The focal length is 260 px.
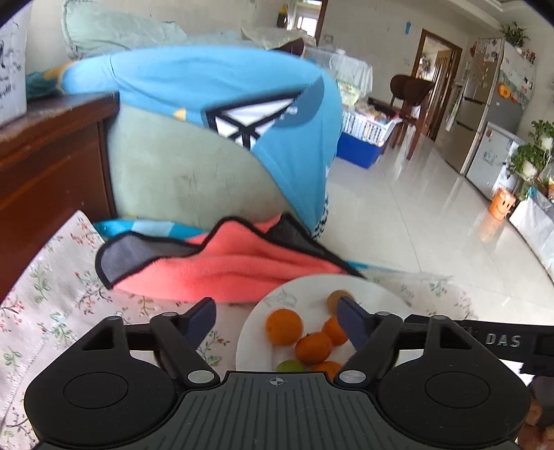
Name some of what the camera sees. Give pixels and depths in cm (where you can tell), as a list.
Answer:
- dark wooden cabinet (48, 166)
- white plate (305, 287): 26.6 cm
- orange (284, 326): 21.2 cm
- green fruit (290, 365): 18.4 cm
- brown fruit (336, 296)

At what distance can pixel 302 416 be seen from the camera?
0.147 ft

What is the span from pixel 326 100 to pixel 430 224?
4.034 ft

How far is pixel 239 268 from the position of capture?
25.8 centimetres

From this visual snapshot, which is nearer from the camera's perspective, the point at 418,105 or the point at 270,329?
the point at 270,329

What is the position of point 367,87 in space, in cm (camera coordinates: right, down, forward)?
(81.1, -136.9, 194.2)

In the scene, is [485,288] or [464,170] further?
[464,170]

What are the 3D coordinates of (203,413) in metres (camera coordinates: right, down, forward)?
(-0.016, 0.037, 0.045)

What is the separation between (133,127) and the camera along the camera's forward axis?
28.1cm

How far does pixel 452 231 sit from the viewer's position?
1223 mm

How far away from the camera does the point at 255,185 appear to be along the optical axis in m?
0.30

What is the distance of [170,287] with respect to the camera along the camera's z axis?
0.24 m

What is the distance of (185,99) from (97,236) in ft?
0.65

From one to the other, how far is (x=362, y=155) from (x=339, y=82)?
509 mm

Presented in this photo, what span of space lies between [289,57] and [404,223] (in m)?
1.10

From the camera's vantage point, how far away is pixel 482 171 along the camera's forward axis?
1978mm

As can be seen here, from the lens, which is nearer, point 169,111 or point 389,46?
point 169,111

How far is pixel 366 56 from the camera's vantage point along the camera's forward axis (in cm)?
336.3
